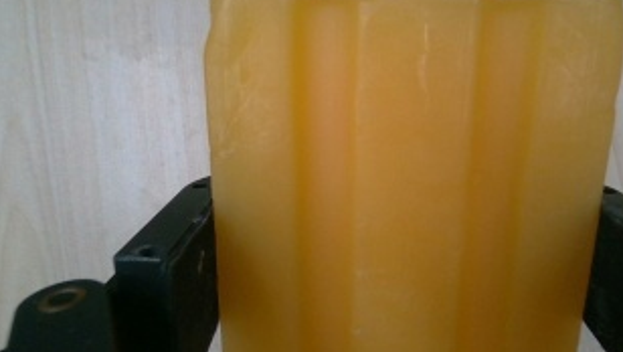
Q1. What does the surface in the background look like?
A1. Pale, with a wood-grain look

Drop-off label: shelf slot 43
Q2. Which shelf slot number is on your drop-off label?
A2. Slot 43

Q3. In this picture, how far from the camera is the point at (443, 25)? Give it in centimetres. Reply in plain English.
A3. That's 6.5 cm.

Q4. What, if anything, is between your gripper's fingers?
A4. There is a large orange-yellow piece with lengthwise grooves between my black gripper fingers.

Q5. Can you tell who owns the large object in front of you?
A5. No, I can't tell.

